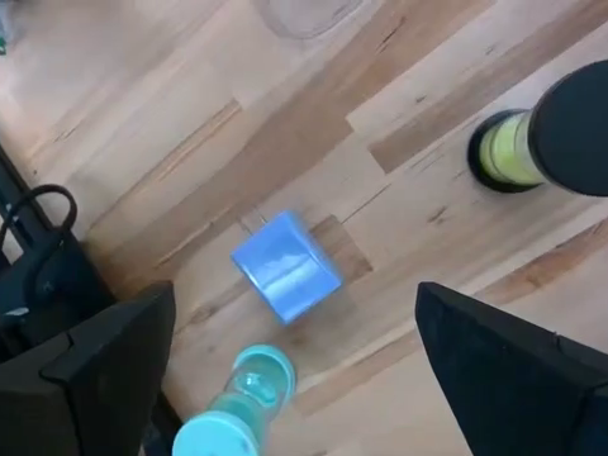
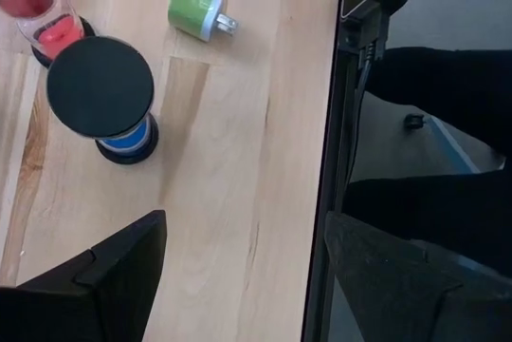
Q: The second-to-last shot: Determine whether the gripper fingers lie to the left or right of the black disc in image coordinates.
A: Left.
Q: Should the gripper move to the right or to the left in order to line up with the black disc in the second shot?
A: Left.
